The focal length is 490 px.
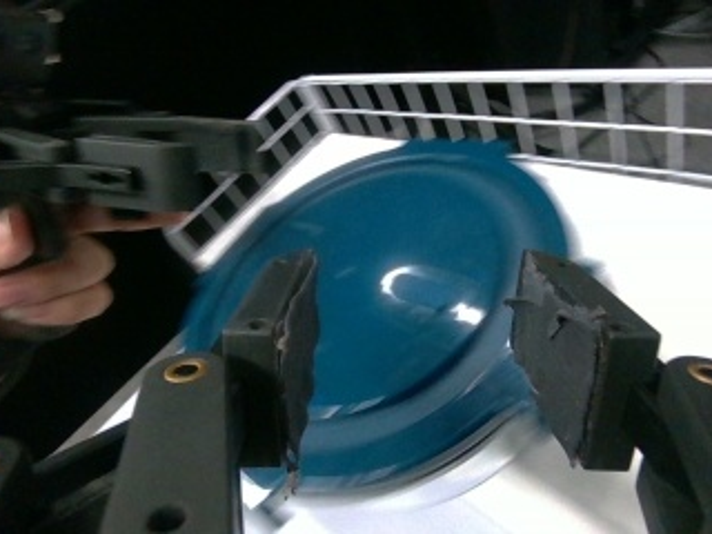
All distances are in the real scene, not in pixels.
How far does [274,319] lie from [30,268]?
0.191m

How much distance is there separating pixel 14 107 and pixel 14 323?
0.100 m

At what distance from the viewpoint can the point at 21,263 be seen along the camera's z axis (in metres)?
0.209

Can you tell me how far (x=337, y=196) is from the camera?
20.8cm

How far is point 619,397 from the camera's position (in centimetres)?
6.8

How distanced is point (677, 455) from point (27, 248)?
225 mm

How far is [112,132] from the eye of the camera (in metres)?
0.217

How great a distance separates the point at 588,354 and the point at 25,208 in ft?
0.689

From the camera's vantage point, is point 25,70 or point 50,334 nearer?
point 25,70

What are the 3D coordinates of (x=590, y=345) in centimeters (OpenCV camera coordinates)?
(3.4, 1.1, 6.8)

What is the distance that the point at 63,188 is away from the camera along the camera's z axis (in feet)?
0.595

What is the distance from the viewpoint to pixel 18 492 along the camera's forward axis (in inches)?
2.04

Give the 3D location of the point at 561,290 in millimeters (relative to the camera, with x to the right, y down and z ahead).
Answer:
(34, 4, 78)

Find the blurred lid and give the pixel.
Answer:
(399, 292)

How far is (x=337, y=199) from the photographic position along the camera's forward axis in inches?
8.18

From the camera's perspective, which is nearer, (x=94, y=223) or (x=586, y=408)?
(x=586, y=408)

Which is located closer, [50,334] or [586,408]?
[586,408]

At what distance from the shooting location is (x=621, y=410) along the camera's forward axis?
6.9 cm
